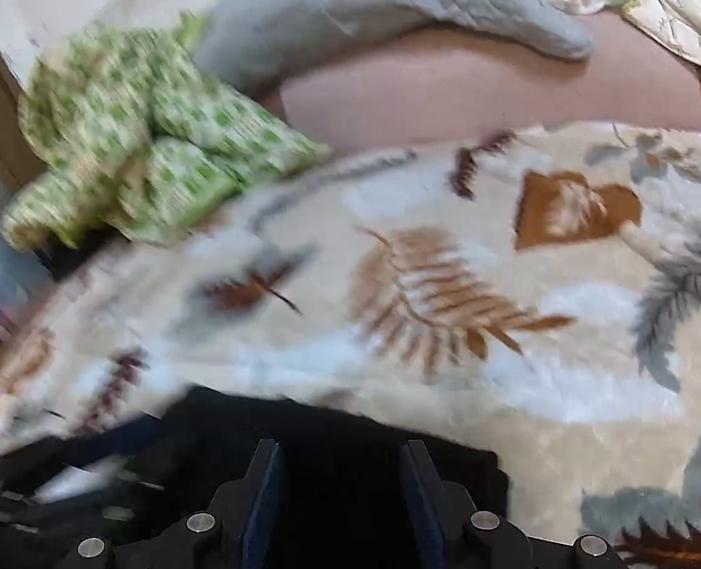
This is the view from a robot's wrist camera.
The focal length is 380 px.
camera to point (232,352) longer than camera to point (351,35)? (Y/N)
N

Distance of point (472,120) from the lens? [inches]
About 18.2 inches.

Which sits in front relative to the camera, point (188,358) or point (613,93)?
Point (188,358) is closer to the camera.

